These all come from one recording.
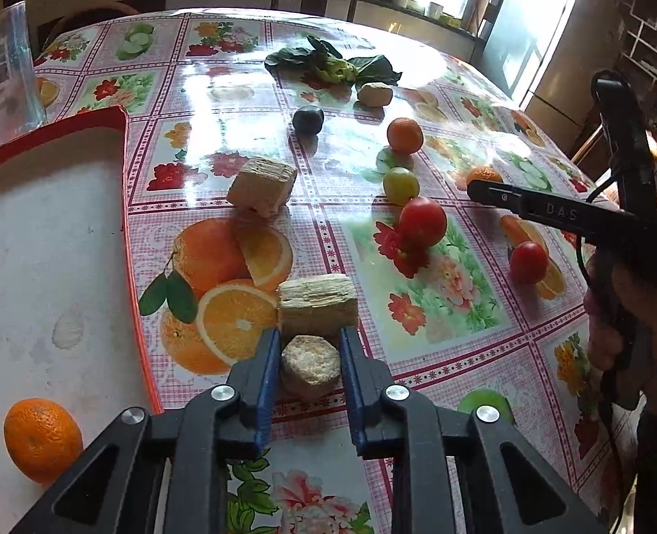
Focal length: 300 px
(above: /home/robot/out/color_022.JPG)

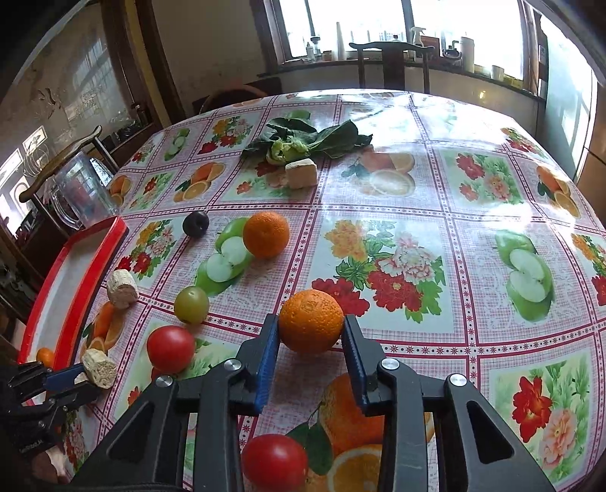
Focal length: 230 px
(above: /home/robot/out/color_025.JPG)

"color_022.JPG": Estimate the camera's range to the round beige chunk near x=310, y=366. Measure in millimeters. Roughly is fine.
The depth is 112 mm.
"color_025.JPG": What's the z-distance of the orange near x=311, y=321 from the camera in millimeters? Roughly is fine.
Its depth is about 108 mm.
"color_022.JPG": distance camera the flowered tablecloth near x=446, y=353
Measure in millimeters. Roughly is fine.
Estimated at 150 mm.
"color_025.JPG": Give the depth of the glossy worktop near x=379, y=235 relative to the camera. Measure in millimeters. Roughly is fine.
177 mm or so.
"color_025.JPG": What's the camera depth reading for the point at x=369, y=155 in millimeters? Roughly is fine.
It's 246 mm away.
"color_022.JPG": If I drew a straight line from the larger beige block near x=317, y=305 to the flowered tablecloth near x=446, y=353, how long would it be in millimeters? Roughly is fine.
About 80 mm.
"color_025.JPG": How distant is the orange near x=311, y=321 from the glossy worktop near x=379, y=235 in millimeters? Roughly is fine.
100 mm
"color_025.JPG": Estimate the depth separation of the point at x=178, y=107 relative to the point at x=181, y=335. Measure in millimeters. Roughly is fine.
Looks like 1151 mm.
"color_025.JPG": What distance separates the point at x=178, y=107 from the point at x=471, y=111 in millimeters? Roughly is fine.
About 1851 mm apart.
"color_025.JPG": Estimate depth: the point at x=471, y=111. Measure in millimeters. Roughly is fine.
I'd say 274 mm.
